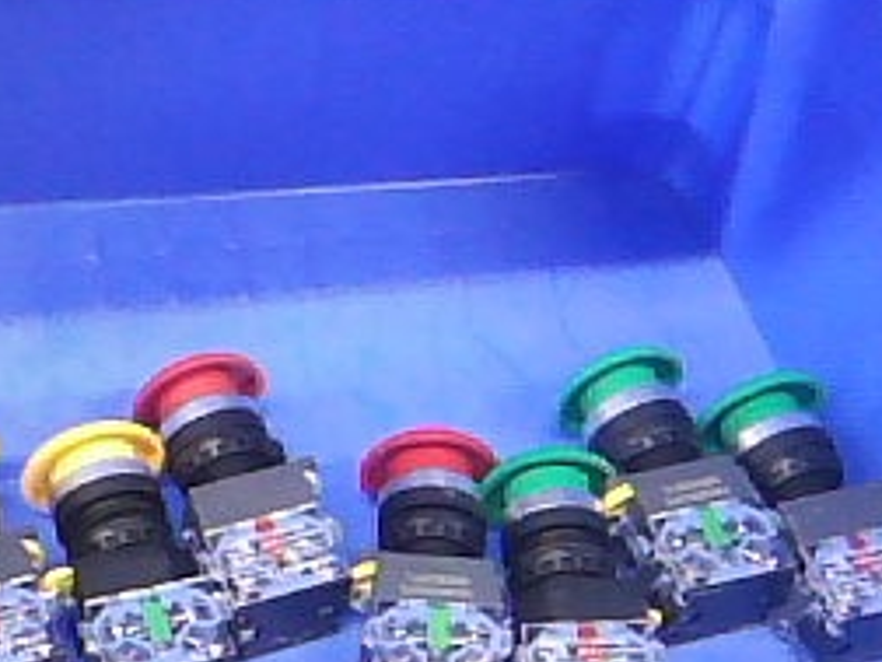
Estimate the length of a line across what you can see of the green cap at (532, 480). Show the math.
Real span: about 3.2 cm
Edges: (485, 493), (604, 461)
Apparent span = sqrt((604 - 485)^2 + (493 - 461)^2) = 123 px
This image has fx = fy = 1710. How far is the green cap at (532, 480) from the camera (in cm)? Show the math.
Depth = focal length * real span / apparent span = 1710 * 3.2 / 123 = 44.5 cm
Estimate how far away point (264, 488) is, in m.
0.443
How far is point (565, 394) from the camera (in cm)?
48.0
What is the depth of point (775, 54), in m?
0.511
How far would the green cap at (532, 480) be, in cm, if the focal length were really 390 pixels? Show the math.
Depth = focal length * real span / apparent span = 390 * 3.2 / 123 = 10.1 cm
